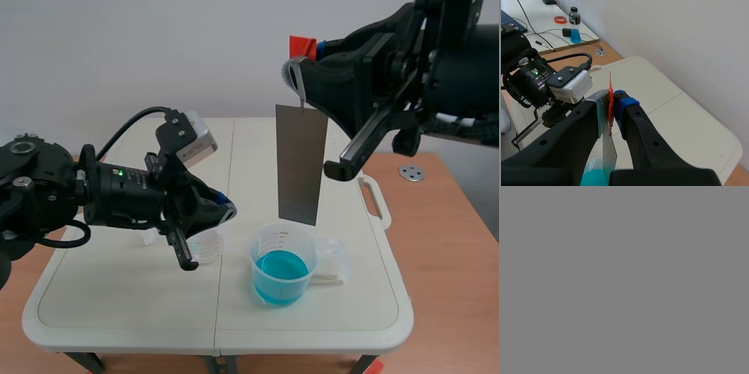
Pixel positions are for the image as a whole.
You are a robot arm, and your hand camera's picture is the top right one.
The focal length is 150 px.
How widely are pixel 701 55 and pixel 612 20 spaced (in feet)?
2.072

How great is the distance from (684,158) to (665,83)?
0.300m

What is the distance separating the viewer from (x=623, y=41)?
99.6 cm

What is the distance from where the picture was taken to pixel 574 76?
0.188 meters

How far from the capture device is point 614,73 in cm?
60.8

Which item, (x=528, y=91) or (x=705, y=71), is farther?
(x=705, y=71)

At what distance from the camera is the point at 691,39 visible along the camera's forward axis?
647 mm

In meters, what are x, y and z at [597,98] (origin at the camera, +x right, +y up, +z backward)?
(-0.021, -0.004, -0.107)

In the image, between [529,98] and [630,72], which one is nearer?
[529,98]

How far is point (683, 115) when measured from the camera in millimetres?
531

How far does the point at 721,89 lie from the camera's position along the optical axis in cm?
62.9

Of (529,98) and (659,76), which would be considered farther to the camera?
(659,76)

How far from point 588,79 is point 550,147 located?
14.2 cm

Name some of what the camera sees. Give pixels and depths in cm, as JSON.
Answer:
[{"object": "orange handle", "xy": [610, 93], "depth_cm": 12.1}]

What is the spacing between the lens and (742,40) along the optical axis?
51.3 cm

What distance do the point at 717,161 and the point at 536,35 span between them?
1225mm

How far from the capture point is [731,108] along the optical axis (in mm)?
626

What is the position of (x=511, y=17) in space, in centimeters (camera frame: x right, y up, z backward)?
(-86.8, 56.4, -112.5)
